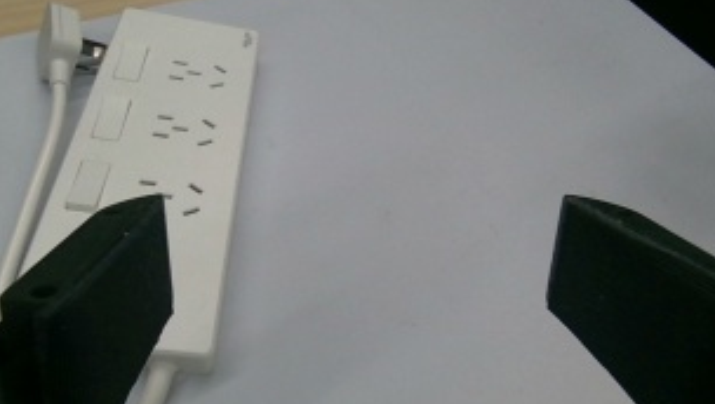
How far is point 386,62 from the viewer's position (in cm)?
38.0

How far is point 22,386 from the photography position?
6.4cm

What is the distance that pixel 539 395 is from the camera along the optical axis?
0.262 metres

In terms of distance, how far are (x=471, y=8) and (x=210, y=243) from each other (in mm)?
326

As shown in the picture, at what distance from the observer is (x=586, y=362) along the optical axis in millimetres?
280

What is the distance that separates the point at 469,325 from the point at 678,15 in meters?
0.466

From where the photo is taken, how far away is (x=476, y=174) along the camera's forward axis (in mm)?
338

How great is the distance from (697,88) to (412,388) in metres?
0.400

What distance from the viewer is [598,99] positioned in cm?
42.1

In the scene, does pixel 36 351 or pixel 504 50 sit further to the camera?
pixel 504 50

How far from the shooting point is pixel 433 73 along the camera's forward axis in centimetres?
38.6

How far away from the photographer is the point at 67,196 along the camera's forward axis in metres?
0.231

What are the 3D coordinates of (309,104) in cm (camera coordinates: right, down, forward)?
(-3.2, -6.4, 33.6)

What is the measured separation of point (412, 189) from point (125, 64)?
183 millimetres

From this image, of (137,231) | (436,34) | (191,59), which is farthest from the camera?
(436,34)

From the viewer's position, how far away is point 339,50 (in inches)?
14.72

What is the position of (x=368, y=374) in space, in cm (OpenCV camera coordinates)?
(0.5, 8.4, 24.5)

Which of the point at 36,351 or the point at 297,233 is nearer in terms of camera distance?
the point at 36,351

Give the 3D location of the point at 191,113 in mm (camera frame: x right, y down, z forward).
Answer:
(-91, -48, 278)

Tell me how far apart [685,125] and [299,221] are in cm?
34.1

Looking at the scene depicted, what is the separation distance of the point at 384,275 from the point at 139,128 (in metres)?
0.152

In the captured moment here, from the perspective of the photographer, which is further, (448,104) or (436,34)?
(436,34)

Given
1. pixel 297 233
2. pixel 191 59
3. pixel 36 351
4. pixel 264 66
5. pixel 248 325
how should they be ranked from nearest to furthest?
1. pixel 36 351
2. pixel 248 325
3. pixel 297 233
4. pixel 191 59
5. pixel 264 66
